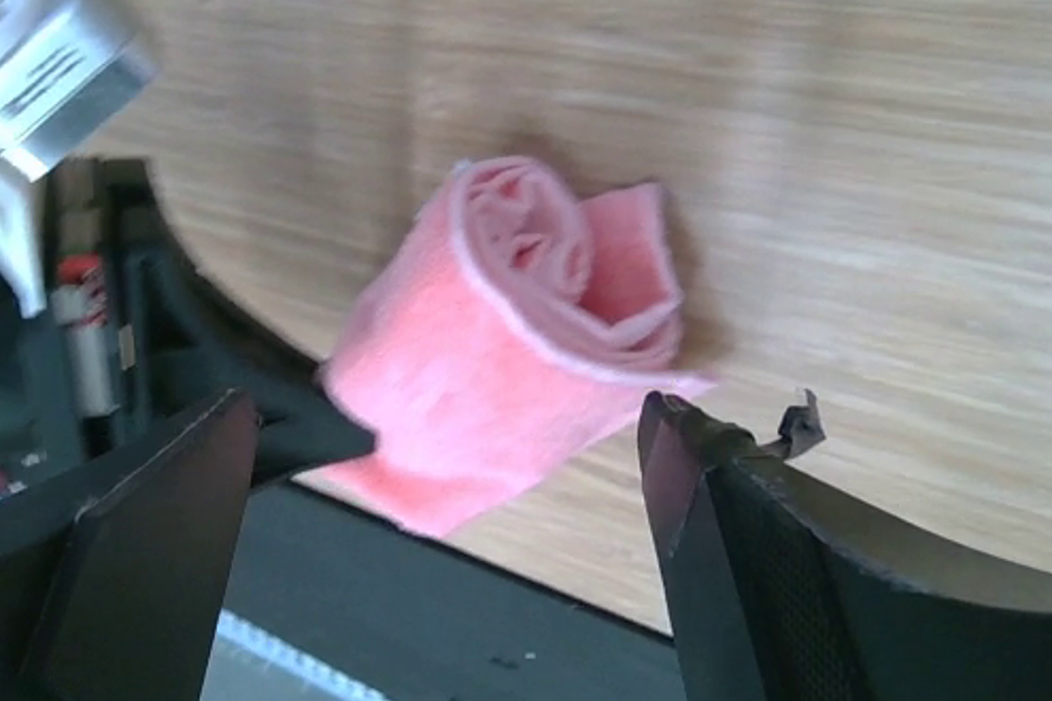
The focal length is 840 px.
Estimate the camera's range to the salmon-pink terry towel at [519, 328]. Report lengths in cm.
around 23.1 centimeters
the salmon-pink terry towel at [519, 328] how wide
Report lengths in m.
around 0.116 meters
